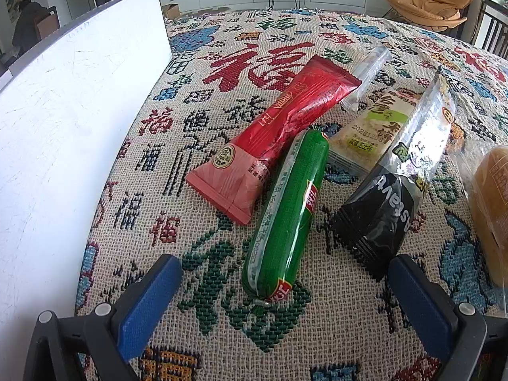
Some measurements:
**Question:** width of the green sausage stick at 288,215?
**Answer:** 2.2 cm

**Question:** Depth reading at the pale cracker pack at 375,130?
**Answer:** 14.5 cm

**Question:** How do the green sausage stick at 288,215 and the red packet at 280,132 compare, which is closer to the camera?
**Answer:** The green sausage stick

